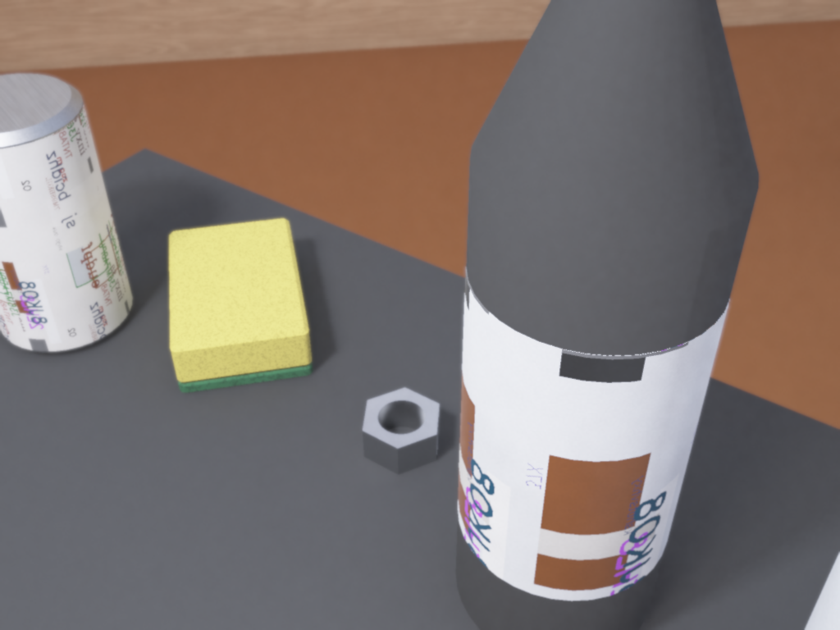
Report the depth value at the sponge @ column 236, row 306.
458mm
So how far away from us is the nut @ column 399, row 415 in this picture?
431mm
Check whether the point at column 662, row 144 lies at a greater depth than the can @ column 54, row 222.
no
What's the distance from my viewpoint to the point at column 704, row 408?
444mm
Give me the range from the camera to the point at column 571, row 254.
232mm
